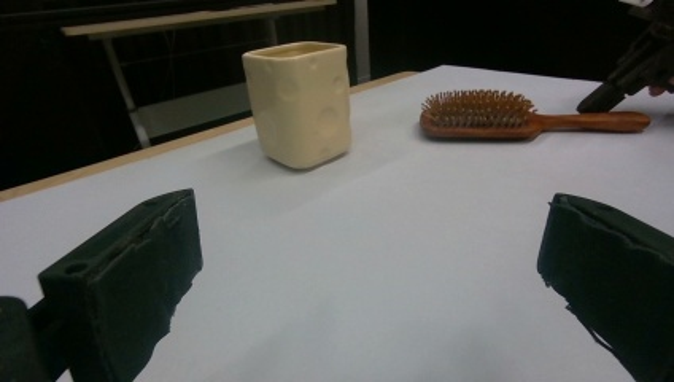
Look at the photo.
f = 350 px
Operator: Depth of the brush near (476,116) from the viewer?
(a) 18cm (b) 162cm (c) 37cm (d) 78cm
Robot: (c)
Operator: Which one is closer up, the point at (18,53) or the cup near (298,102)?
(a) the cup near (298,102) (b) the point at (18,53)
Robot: (a)
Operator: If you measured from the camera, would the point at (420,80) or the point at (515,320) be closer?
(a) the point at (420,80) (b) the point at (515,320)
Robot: (b)
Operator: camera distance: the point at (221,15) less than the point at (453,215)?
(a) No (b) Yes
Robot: (a)
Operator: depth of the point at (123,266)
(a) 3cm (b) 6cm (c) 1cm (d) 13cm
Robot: (b)
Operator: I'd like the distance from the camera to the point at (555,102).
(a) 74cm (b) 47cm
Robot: (b)
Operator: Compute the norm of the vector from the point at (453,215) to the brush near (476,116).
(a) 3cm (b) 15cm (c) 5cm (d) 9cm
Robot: (b)
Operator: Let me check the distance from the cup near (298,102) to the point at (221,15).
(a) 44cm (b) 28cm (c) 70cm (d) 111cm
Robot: (d)
